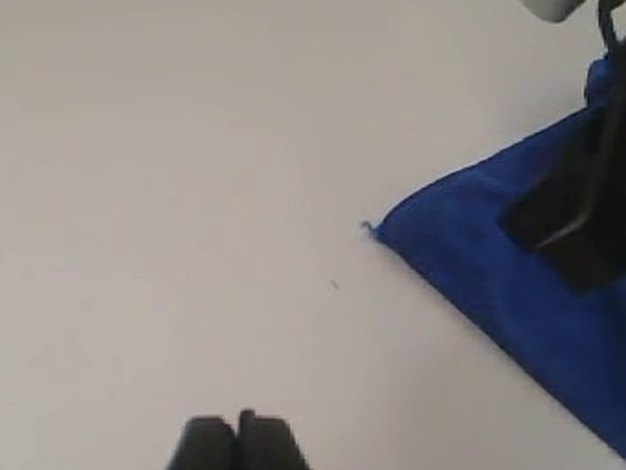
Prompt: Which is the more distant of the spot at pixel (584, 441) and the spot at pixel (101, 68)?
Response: spot at pixel (101, 68)

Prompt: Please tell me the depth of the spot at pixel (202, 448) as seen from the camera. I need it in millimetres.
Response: 104

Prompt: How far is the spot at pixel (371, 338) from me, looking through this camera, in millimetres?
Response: 399

